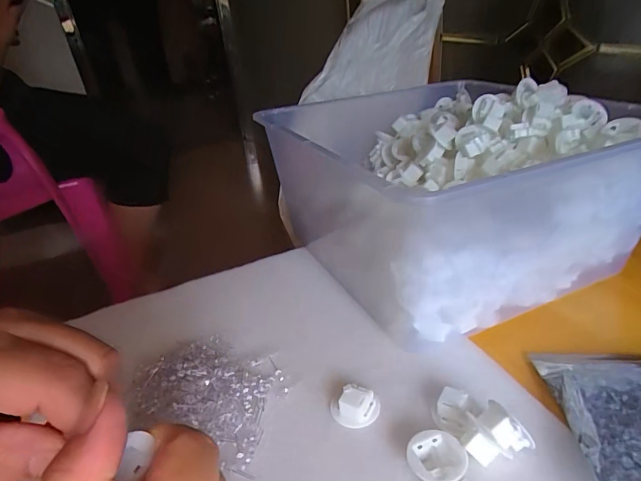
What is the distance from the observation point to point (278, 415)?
0.957ft

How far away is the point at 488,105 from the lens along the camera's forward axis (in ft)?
1.394

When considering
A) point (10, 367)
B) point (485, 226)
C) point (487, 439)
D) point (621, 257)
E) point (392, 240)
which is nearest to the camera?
point (10, 367)

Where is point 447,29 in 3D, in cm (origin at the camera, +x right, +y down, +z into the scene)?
(30.6, -50.9, 103.6)

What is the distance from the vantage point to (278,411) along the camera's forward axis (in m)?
0.294

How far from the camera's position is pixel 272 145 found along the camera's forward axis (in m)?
0.424

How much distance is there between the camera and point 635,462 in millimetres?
229

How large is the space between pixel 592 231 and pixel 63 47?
2.186m

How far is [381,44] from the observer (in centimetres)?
71.2

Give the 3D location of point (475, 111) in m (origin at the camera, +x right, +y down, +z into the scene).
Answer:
(0.156, -0.129, 0.429)

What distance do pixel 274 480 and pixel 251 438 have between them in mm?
30

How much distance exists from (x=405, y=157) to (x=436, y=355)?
0.227 metres

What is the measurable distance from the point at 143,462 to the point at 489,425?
0.184m

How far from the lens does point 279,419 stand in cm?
28.8

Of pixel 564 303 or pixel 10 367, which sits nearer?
pixel 10 367

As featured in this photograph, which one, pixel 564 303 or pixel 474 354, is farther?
pixel 564 303

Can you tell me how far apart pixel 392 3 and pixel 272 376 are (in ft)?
2.155

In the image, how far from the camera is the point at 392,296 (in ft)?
1.089

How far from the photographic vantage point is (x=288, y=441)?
27.6 centimetres

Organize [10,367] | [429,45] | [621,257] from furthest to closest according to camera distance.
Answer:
[429,45] → [621,257] → [10,367]

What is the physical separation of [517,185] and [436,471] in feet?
0.574

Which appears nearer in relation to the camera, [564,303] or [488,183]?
[488,183]

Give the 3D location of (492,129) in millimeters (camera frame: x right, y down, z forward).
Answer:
(165, -107, 411)
